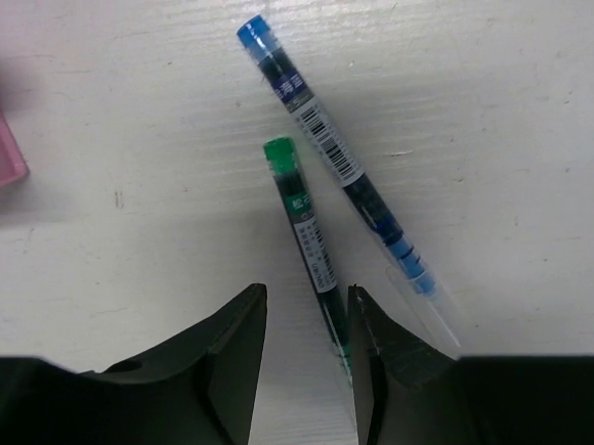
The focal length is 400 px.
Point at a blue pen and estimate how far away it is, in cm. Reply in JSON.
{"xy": [258, 40], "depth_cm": 12.3}
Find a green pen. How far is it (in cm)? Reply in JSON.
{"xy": [279, 150], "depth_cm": 13.6}
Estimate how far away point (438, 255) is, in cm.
15.7
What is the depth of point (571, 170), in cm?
14.3
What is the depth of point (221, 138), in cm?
13.9
